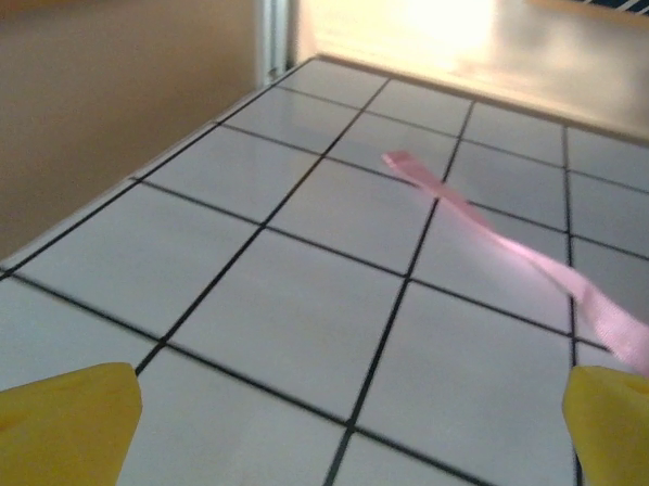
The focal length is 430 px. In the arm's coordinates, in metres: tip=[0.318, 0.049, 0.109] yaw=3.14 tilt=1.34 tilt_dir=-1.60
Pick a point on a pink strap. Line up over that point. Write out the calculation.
Pink strap: at (551, 269)
Going straight down, the gripper lands: below the image
Offset right in the image ≈ 0.141 m
Offset up in the image ≈ 0.143 m
Image right, in the arm's axes = (cos(yaw), sin(yaw)) = (cos(3.14), sin(3.14)) = (-1.000, 0.002)
Image up, in the arm's axes = (-sin(yaw), cos(yaw)) = (-0.002, -1.000)
Move = offset right · image right + offset up · image up = 0.141 · (-1.000, 0.002) + 0.143 · (-0.002, -1.000) = (-0.141, -0.143) m
New position = tip + move = (0.318, 0.049) + (-0.141, -0.143) = (0.177, -0.094) m
Distance to move = √((-0.141)² + (-0.143)²) = 0.201 m
Lined up before the move (within 0.02 m)? 0.201 ≥ 0.02, so no
